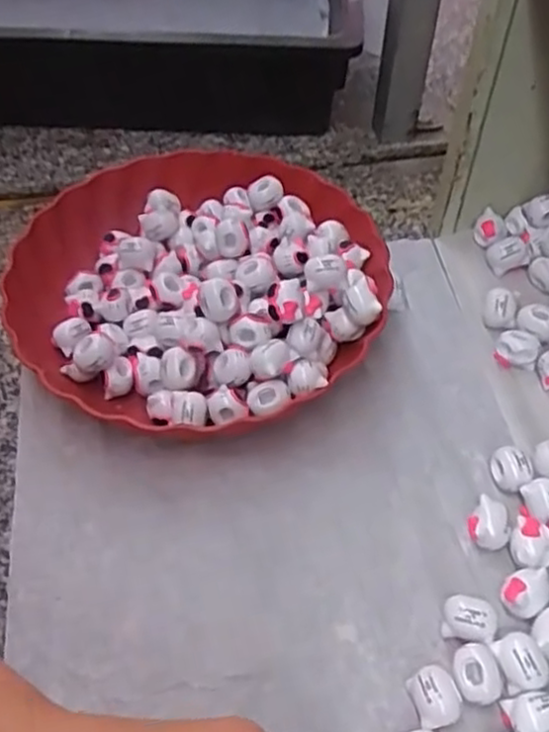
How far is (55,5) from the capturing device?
32.90 inches

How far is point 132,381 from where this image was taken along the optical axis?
434 mm

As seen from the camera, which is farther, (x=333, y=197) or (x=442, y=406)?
(x=333, y=197)

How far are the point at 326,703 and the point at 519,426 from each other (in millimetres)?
197

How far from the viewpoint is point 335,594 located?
36.8 centimetres

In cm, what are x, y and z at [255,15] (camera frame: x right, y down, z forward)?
(-2.3, -41.8, 83.7)

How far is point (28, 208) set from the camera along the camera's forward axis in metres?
0.564

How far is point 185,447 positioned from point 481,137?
273mm

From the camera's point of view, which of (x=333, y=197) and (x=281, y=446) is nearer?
(x=281, y=446)

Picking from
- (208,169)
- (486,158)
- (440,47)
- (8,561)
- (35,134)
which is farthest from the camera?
(440,47)

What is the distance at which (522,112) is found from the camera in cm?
45.2

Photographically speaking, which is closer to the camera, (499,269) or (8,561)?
(8,561)

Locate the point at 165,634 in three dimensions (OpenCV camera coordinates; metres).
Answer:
(-0.055, 0.135, 0.351)

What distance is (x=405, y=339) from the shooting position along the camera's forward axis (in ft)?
1.574

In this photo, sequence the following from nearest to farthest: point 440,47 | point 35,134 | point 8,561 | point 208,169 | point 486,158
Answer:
point 8,561 < point 486,158 < point 208,169 < point 35,134 < point 440,47

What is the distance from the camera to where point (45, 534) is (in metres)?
0.390

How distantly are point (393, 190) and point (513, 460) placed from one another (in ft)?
0.879

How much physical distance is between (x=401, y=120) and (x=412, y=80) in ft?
0.118

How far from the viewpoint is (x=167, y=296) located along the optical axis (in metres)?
0.453

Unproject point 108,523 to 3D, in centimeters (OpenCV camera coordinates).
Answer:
(-9.3, 8.8, 38.9)

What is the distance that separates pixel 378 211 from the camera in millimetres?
567

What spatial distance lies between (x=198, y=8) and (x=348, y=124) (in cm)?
33.9

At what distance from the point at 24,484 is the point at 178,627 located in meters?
0.132
